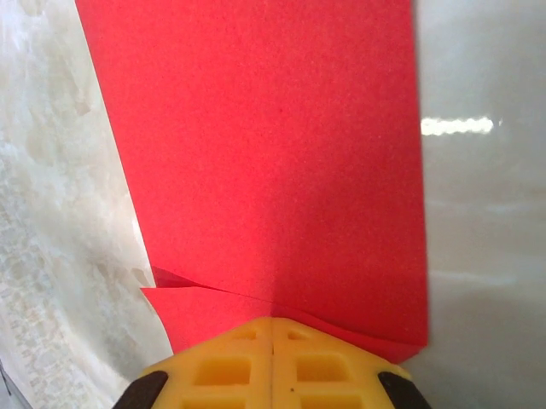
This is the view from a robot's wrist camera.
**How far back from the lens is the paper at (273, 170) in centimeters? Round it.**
8 cm.

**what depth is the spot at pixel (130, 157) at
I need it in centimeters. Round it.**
12 cm.

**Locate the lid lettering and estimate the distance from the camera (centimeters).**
I can't tell, because I don't see any lid lettering.

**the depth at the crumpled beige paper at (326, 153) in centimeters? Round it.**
I don't see any crumpled beige paper in this image.

